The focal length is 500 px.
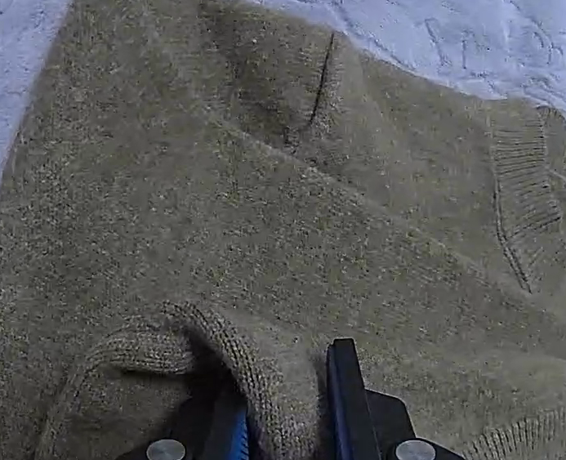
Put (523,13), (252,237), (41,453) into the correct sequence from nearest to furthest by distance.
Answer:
(41,453)
(252,237)
(523,13)

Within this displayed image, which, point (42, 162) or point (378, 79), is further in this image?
point (378, 79)

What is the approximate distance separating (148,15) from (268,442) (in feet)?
0.372

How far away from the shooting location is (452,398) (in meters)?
0.145

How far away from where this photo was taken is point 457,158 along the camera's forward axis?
17.5 cm

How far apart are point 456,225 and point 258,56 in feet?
0.289

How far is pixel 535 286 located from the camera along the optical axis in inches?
7.33

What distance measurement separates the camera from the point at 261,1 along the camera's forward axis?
0.151 m

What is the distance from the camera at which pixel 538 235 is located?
189 mm

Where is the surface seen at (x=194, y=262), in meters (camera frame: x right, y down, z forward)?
(-0.023, 0.008, 0.128)

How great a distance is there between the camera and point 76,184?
11.7cm

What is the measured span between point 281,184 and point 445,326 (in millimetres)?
72

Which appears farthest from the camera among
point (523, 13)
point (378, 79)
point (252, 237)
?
point (523, 13)

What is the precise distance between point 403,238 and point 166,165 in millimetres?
75

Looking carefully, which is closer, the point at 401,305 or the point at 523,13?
the point at 401,305

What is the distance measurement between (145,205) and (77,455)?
64 mm

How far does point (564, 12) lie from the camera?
0.240 meters

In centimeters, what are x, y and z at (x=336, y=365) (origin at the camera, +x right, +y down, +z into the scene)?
(1.1, 2.9, 10.3)

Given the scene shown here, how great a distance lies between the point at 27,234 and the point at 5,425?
0.153 feet

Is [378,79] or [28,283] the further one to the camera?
[378,79]

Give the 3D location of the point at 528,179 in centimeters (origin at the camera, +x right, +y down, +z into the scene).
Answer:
(10.0, -2.1, 18.8)

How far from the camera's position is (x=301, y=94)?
14.6 centimetres

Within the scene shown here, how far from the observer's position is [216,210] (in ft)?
0.434
